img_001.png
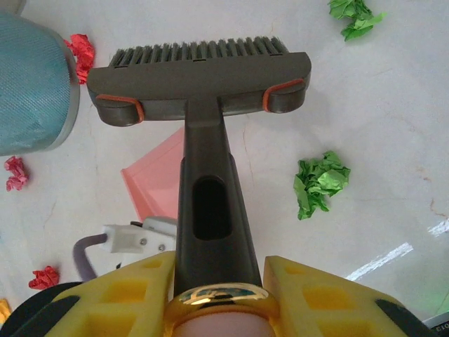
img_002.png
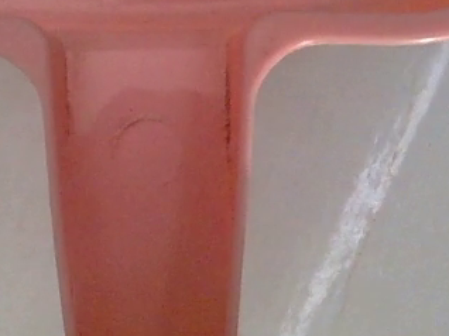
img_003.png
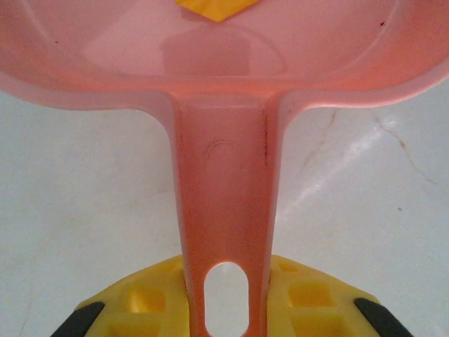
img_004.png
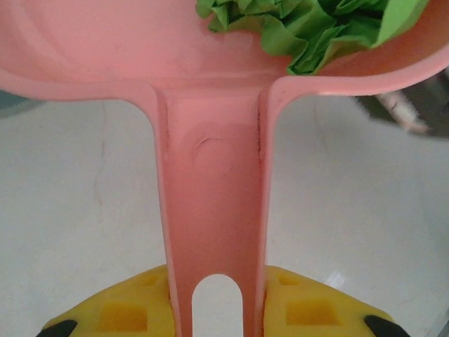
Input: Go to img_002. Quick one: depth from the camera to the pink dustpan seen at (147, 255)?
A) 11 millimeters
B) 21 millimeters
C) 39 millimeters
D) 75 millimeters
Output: D
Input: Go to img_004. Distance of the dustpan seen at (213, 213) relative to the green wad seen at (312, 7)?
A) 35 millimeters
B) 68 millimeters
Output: B
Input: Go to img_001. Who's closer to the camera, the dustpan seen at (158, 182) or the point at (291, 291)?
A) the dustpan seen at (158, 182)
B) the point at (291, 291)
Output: B
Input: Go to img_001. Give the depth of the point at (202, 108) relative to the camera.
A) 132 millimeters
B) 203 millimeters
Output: A
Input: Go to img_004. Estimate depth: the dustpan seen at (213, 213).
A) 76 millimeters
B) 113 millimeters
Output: A
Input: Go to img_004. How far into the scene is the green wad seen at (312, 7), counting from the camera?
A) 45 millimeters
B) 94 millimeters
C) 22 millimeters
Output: B
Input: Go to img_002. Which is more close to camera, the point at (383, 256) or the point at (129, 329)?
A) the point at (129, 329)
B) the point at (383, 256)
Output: A
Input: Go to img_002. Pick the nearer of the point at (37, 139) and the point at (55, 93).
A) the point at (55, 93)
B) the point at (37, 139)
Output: A
